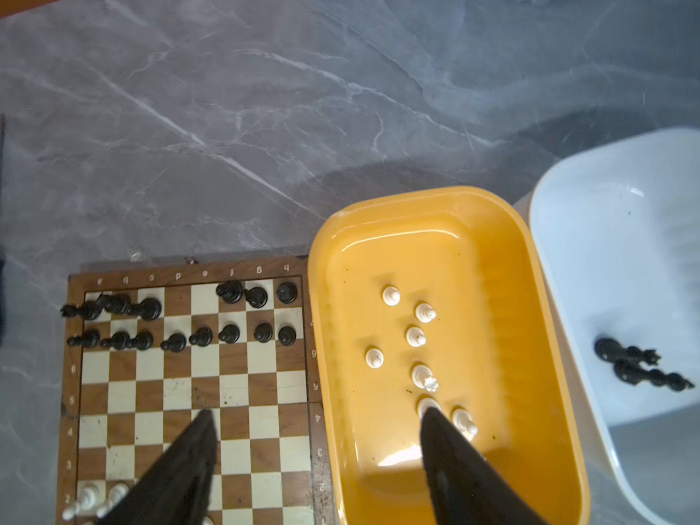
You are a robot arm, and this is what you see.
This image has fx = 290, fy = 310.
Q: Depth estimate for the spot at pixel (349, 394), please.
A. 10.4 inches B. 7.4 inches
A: A.
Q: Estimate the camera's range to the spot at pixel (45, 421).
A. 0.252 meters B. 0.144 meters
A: A.
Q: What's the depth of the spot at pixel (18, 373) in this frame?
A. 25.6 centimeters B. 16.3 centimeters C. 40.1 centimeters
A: A.
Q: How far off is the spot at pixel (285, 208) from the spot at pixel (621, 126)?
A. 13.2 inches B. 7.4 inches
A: A.
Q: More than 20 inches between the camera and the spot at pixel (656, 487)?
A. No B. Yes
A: A.
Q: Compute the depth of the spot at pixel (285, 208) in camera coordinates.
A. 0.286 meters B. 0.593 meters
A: A.
